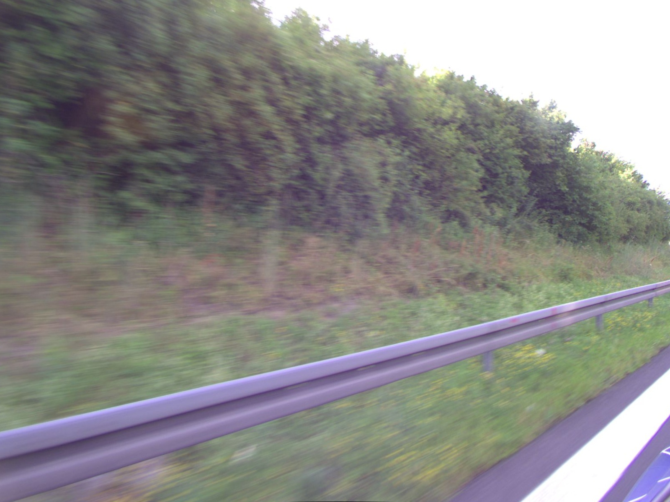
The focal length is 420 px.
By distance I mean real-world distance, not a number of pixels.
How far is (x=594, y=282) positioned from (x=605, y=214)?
5.22 meters

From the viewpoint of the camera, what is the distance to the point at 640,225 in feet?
96.8

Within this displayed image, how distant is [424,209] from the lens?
11842mm

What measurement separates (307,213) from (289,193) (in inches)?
25.1

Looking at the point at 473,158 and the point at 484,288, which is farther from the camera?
the point at 473,158

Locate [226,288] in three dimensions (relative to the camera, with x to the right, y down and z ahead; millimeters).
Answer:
(-1570, 523, 6078)

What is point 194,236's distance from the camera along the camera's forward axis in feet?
22.4

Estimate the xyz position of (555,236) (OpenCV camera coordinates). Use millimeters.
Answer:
(9168, -587, 17089)

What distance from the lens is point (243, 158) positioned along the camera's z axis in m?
7.72

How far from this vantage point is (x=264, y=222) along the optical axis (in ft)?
24.6

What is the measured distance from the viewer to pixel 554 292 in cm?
1125

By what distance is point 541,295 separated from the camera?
34.3 feet

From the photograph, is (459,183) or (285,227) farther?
(459,183)

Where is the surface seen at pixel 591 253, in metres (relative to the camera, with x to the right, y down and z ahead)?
(11.12, 0.10, 17.81)

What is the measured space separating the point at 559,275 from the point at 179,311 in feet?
40.2

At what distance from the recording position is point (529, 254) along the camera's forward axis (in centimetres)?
1425

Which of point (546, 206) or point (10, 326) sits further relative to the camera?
point (546, 206)

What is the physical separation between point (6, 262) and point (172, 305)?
1839 millimetres

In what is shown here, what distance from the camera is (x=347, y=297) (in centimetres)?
710

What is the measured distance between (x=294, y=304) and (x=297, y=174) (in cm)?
328

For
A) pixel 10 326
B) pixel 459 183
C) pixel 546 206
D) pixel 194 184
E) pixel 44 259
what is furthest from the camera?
pixel 546 206

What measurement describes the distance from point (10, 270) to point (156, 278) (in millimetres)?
1605

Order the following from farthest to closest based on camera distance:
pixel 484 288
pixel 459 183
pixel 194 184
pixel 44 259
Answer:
pixel 459 183
pixel 484 288
pixel 194 184
pixel 44 259
